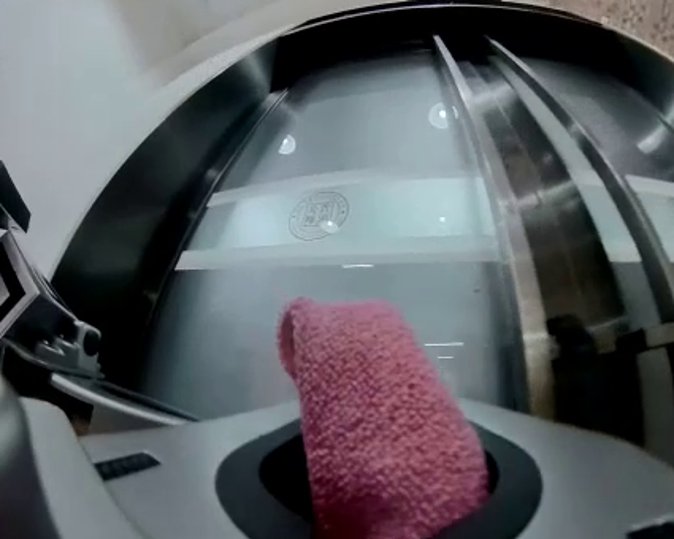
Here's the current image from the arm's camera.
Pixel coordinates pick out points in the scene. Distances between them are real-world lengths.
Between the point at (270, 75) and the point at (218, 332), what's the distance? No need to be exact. 46 inches
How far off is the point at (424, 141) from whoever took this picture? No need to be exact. 19 inches
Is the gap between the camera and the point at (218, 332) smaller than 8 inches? No
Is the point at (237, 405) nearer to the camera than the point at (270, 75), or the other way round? The point at (237, 405)
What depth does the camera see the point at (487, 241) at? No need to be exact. 13 inches
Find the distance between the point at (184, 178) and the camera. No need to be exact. 25 inches
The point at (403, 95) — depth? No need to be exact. 25 inches
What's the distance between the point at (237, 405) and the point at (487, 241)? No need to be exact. 18 inches
